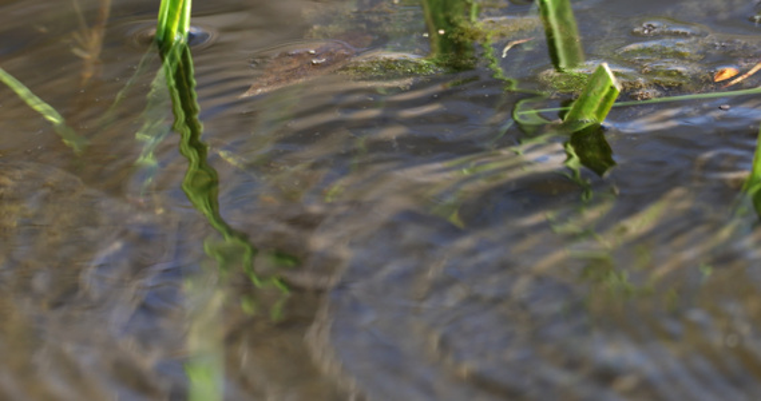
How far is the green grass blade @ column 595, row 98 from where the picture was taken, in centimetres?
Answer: approx. 54.9 centimetres
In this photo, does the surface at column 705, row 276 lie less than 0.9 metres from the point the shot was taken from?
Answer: yes
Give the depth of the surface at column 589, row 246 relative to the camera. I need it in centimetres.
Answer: approx. 50.6 centimetres
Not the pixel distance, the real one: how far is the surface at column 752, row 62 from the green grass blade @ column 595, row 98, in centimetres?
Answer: approx. 12.5 centimetres
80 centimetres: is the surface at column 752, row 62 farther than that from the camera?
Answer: no
